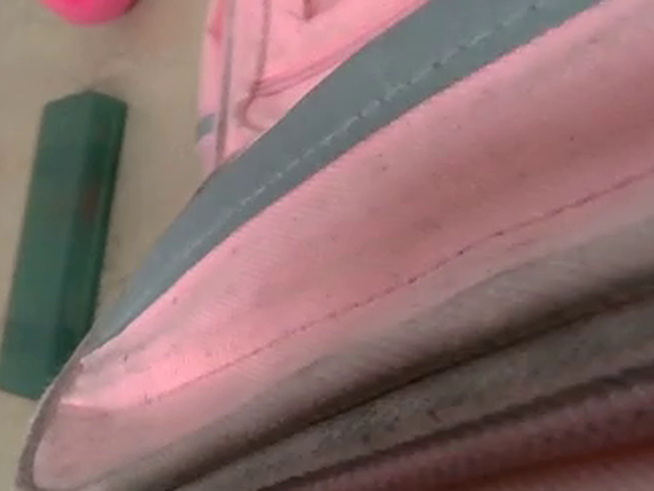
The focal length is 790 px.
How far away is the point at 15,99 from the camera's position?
61.2 cm

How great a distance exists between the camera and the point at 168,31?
0.479m

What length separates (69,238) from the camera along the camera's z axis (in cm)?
46.4

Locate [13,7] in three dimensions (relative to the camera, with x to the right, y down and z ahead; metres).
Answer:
(-0.268, -0.206, 0.651)

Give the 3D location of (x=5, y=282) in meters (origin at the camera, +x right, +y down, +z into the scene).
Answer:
(-0.239, 0.028, 0.562)

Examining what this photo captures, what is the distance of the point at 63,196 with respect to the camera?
0.476 m

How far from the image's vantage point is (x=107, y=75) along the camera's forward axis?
1.703 ft

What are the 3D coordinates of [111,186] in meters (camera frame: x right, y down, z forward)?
(-0.134, -0.037, 0.483)

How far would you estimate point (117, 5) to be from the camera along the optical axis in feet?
1.611

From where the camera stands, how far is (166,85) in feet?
1.541

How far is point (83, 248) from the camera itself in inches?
18.45

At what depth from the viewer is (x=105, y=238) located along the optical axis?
480mm
